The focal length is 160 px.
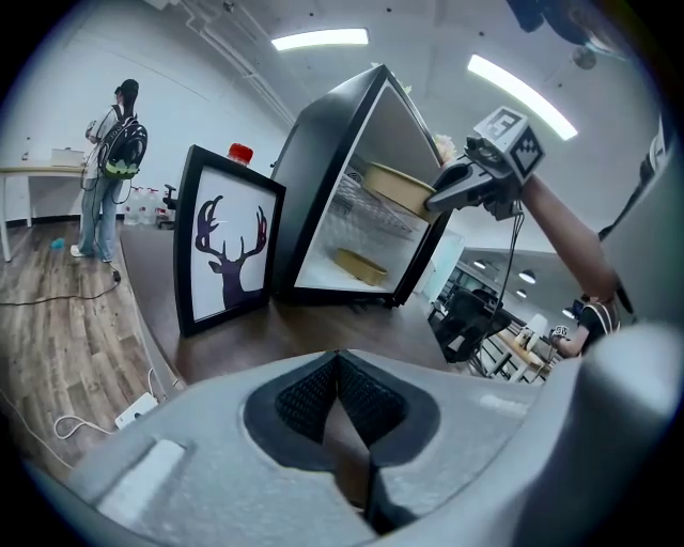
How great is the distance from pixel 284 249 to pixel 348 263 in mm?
243

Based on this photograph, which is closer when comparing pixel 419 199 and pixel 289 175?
pixel 419 199

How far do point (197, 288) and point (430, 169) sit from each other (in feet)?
1.993

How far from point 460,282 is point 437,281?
1279 millimetres

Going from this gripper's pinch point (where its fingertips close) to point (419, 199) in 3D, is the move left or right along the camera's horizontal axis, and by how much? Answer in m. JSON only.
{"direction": "right", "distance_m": 0.114}

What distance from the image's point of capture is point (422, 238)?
19.36 inches

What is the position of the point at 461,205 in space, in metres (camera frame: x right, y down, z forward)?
(0.177, -0.096, 0.193)

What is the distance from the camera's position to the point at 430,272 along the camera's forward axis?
54.0cm

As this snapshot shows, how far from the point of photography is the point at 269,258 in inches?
9.99

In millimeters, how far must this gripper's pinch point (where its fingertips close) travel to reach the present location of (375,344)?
221

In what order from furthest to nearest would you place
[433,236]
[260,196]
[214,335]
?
[433,236], [260,196], [214,335]

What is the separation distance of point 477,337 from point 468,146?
1538 millimetres

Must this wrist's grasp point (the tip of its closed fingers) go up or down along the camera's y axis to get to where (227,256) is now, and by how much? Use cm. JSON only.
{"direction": "up", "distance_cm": 7.2}

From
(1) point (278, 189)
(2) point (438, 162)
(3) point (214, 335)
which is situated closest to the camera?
(3) point (214, 335)

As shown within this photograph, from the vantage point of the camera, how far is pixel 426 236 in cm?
49.0

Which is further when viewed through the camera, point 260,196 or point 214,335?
point 260,196

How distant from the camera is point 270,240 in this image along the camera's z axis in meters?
0.246

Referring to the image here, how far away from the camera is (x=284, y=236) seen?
0.281m

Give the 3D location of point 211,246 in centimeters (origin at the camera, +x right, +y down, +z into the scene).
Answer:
(-14.6, -2.9, 15.5)

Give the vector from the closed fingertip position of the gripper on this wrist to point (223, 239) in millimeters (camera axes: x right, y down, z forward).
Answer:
(-148, -91, 59)

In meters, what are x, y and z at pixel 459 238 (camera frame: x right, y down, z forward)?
(3.494, -0.955, 4.058)

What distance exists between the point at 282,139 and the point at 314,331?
413.8 cm

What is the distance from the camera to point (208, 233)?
0.486 feet

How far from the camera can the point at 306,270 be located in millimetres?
352

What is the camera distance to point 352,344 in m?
0.276

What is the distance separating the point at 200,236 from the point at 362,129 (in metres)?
0.279

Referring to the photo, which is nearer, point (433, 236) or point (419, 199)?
point (419, 199)
